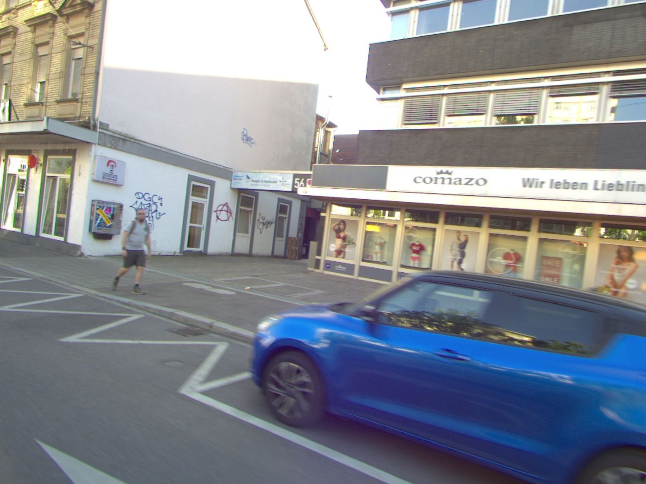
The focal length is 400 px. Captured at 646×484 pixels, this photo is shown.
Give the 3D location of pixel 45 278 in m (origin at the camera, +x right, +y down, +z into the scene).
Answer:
(-6.33, 0.82, 9.40)

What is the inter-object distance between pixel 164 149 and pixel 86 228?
13.0 ft

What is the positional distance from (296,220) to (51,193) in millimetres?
11669

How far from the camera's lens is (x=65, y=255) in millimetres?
13263

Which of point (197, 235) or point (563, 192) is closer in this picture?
point (563, 192)

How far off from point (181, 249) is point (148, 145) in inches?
160

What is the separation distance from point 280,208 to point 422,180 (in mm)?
10972

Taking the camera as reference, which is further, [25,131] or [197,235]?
[197,235]

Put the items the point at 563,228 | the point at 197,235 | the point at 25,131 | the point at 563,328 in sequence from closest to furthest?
1. the point at 563,328
2. the point at 25,131
3. the point at 563,228
4. the point at 197,235

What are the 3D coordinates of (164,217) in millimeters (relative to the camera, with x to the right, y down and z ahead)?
(-6145, -904, 15849)

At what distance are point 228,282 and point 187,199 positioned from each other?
21.9 feet

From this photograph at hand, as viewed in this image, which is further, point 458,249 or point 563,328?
point 458,249

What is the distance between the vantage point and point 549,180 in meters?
10.4

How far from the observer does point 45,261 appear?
11.6m

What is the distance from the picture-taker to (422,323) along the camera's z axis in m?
4.28

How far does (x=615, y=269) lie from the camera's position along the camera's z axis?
35.0 ft

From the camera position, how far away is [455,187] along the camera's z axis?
11777mm

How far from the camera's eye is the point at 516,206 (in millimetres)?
10627

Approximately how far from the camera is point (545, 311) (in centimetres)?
262

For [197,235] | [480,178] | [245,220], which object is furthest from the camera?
[245,220]

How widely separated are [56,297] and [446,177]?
10082mm

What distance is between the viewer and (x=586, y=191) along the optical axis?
32.7 ft

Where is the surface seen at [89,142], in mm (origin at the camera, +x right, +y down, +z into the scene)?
(-7494, -3070, 13283)
